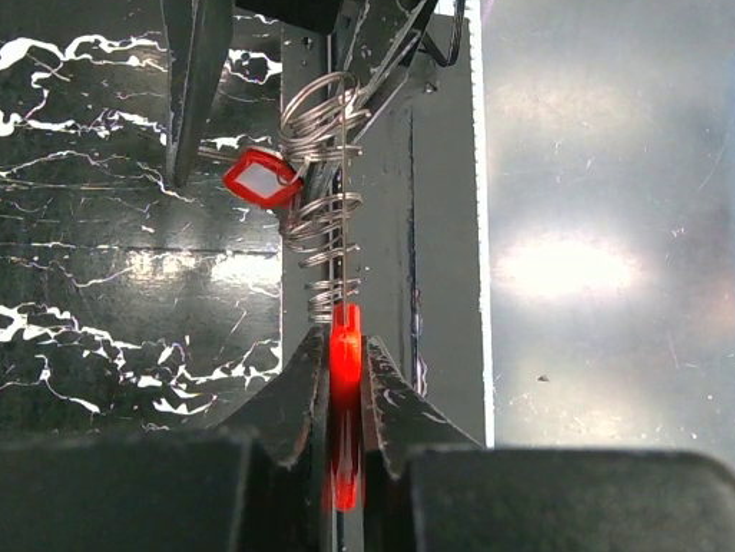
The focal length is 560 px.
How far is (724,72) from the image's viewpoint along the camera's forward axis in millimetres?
589

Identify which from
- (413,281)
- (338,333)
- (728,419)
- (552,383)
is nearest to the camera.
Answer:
(338,333)

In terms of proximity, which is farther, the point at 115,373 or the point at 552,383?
the point at 552,383

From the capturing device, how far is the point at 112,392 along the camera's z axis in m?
0.35

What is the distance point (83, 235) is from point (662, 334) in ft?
1.62

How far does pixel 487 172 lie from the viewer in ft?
1.53

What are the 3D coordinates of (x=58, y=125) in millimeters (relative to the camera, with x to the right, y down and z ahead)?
(-198, -96, 350)

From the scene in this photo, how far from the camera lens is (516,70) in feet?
1.59

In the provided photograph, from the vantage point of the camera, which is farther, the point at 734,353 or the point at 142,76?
the point at 734,353

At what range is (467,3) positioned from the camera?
472 millimetres

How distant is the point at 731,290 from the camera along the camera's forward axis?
1.853ft

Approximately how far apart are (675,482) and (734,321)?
632 mm

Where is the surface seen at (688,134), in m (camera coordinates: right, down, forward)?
(0.322, -0.142, 0.560)

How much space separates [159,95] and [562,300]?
1.174ft

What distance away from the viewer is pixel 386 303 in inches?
16.63

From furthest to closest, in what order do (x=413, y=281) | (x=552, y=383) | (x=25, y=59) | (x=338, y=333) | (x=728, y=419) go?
(x=728, y=419)
(x=552, y=383)
(x=413, y=281)
(x=25, y=59)
(x=338, y=333)

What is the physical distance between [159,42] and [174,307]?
182 mm

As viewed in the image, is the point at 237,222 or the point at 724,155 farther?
the point at 724,155

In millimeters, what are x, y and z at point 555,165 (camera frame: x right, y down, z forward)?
(165, -97, 493)

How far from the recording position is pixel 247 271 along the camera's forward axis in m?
0.39

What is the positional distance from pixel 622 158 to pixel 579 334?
6.83 inches

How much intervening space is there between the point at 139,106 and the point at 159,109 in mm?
13

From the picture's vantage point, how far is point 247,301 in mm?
386
